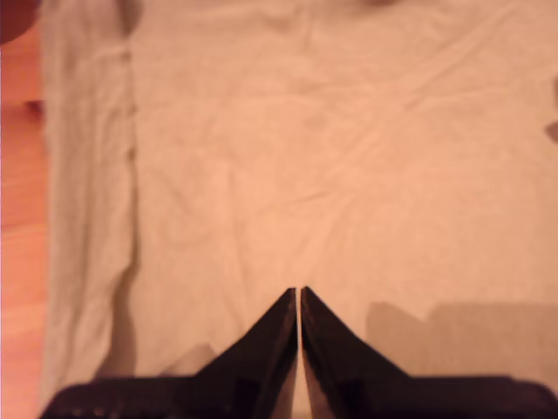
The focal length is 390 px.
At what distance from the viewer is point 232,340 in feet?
0.653

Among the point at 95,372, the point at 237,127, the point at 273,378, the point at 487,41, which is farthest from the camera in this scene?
the point at 487,41

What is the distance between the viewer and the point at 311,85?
283mm

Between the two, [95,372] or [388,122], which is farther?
[388,122]

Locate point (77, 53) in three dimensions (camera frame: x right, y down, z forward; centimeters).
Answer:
(-13.6, -10.6, 26.2)

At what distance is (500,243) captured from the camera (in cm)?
24.5

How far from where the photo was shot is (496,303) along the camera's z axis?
22.6cm

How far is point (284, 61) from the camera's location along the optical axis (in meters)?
0.290

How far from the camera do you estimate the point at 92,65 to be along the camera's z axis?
0.262m

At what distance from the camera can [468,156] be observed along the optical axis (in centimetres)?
27.3

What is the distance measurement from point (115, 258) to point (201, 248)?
0.044 m

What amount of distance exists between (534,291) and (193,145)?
224 millimetres

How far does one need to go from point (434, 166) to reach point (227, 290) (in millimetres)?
160

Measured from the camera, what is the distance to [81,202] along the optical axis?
0.696 ft

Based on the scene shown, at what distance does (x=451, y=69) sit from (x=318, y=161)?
0.145 metres

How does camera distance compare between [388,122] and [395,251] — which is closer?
[395,251]

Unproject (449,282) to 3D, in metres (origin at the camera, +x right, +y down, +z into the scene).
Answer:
(0.097, 0.040, 0.228)

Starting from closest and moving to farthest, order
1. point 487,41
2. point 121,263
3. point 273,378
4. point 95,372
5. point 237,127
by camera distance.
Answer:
point 273,378
point 95,372
point 121,263
point 237,127
point 487,41

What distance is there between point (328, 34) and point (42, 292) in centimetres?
26.2

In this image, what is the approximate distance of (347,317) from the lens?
0.692 ft

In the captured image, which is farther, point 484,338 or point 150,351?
point 484,338

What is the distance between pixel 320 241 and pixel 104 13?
21.4cm

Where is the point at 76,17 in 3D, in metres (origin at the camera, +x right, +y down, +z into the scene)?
(-0.140, -0.134, 0.270)
